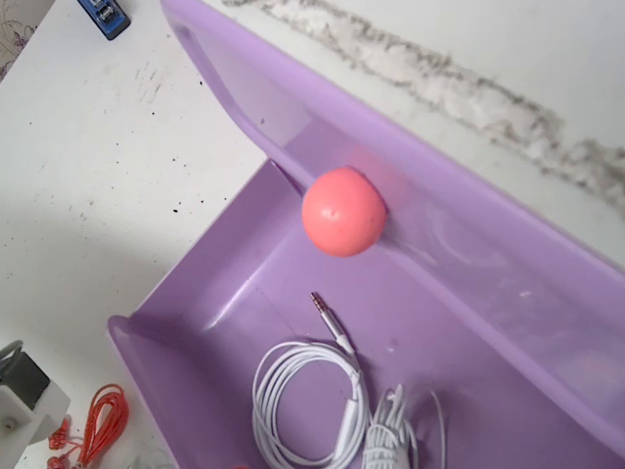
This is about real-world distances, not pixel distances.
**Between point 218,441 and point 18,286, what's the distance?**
34.3 centimeters

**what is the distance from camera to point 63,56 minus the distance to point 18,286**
17.8 centimeters

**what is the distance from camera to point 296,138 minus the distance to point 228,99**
-3.4 centimeters

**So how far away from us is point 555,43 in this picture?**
9.1 centimeters

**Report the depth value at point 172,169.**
45.5 centimeters

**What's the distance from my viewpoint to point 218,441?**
21.3 centimeters

